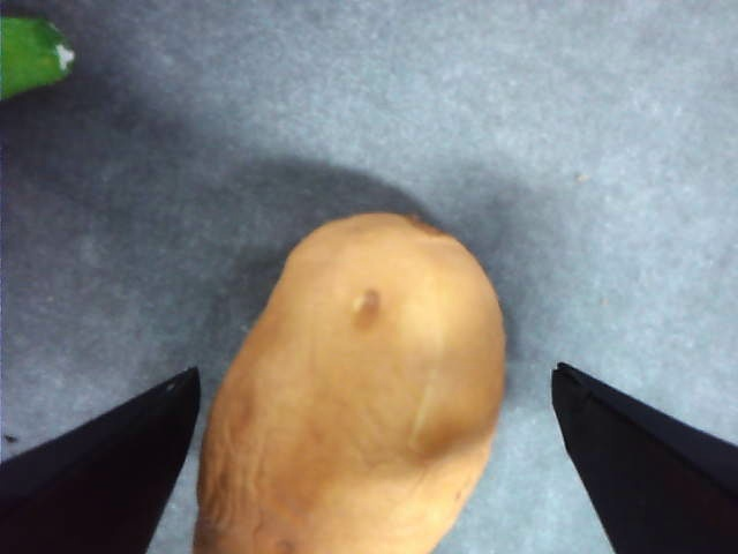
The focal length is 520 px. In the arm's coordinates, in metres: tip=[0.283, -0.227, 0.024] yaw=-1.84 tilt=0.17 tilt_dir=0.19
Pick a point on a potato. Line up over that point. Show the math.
Potato: pixel (362, 382)
Where the gripper would land: (377, 383)
Error right in the picture ≈ 0.000 m
Error up in the picture ≈ 0.015 m
Picture right, in the arm's axes = (cos(yaw), sin(yaw)) = (cos(-1.84), sin(-1.84)) = (-0.266, -0.964)
Picture up, in the arm's axes = (-sin(yaw), cos(yaw)) = (0.964, -0.266)
Move = error right × picture right + error up × picture up = 0.000 × (-0.266, -0.964) + 0.015 × (0.964, -0.266) = (0.014, -0.004) m
New position = tip + move = (0.283, -0.227) + (0.014, -0.004) = (0.297, -0.231) m
Length of the move = √(0.014² + (-0.004)²) = 0.015 m
Lined up to begin with (within 0.02 m)? 0.015 < 0.02, so yes
